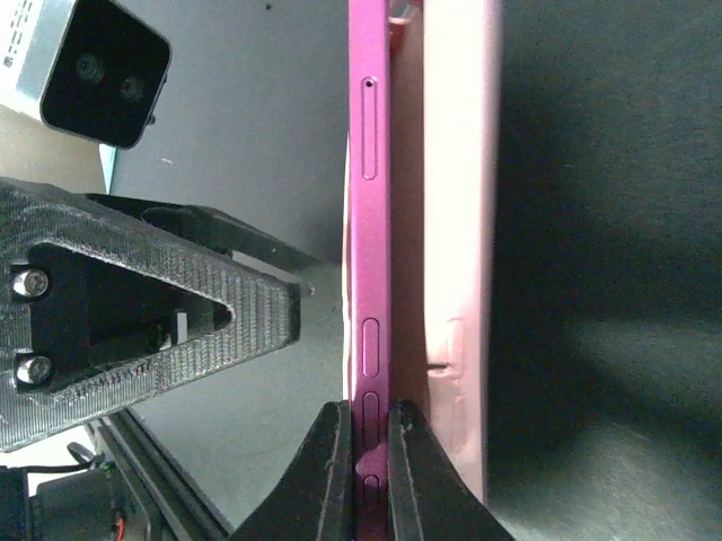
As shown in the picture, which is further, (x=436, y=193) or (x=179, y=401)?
(x=179, y=401)

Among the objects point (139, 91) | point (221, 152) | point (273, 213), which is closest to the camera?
point (139, 91)

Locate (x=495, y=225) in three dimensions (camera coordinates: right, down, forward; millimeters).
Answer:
(39, -13, 123)

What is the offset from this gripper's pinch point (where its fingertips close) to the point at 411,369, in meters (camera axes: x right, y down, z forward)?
(0.009, -0.012, 0.000)

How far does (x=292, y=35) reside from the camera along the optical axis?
20.2 centimetres

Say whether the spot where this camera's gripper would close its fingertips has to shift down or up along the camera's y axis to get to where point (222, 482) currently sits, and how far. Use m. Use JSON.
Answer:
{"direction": "down", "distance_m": 0.091}

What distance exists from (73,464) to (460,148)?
505 millimetres

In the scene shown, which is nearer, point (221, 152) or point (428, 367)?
point (428, 367)

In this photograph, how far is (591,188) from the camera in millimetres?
104

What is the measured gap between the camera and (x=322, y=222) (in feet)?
0.602

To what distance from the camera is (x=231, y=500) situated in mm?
248

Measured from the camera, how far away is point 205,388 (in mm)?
275

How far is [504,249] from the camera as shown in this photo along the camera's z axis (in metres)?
0.121

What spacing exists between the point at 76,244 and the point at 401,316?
0.259 ft

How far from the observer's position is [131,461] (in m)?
0.390

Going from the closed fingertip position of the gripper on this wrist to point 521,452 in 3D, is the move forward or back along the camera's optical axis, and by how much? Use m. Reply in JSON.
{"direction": "forward", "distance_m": 0.021}

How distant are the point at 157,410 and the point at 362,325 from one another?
32.6cm

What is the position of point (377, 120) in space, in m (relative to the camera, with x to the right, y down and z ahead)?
(0.004, -0.028, 0.080)

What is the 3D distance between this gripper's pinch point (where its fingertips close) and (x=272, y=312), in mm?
36

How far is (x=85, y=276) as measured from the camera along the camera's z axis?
115 millimetres

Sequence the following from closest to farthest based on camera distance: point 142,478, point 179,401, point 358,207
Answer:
1. point 358,207
2. point 179,401
3. point 142,478

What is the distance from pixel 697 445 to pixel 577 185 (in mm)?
61

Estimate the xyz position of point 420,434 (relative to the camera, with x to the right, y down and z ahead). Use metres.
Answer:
(0.011, 0.027, 0.074)

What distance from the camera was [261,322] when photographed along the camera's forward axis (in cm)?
11.0

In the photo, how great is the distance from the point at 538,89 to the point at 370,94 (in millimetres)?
58

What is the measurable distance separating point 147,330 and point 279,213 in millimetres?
87

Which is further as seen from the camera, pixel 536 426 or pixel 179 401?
pixel 179 401
